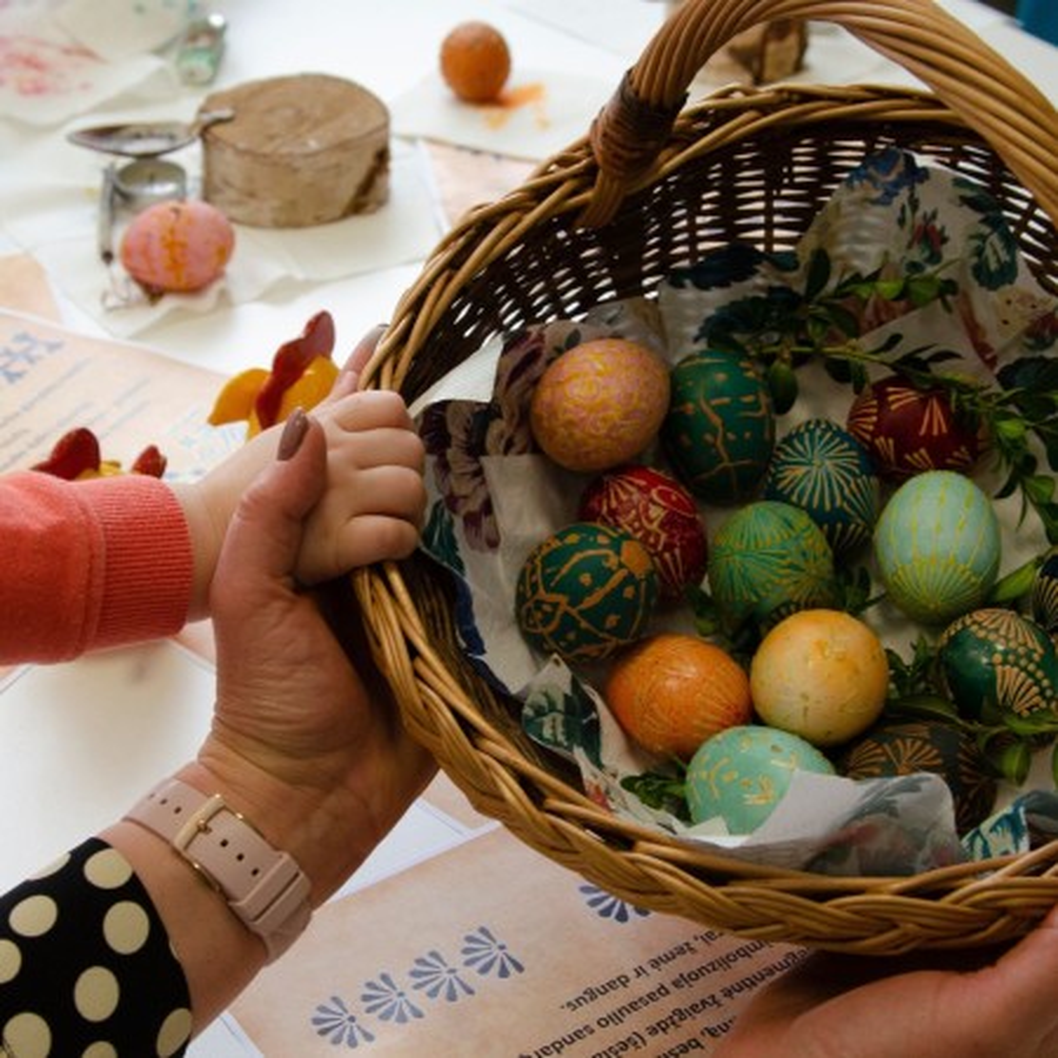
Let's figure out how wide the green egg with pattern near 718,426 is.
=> 4 centimeters.
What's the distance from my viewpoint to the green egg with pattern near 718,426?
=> 81 centimeters.
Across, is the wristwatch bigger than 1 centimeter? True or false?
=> True.
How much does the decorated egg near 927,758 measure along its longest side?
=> 5 centimeters.
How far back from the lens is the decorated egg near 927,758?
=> 73 centimeters.
